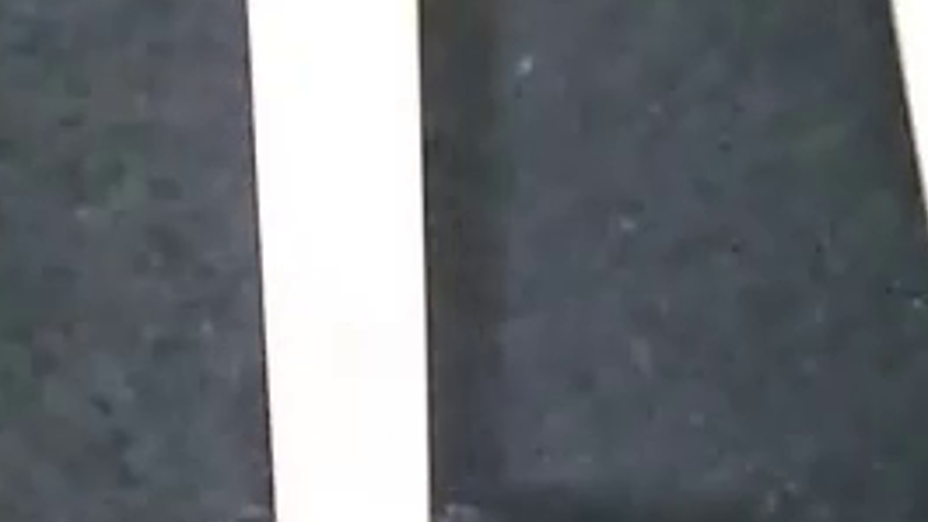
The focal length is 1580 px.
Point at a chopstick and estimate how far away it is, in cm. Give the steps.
Pixel: (334, 64)
Opposite edges: (266, 379), (424, 370)
Size in pixels = sqrt((424 - 266)^2 + (379 - 370)^2) = 158 px
Physical size: about 1.3 cm
Distance = focal length * physical size / size in pixels = 1580 * 1.3 / 158 = 13.0 cm
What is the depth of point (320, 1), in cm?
12.0
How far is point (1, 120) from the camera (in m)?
0.121
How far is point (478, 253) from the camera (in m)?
0.127
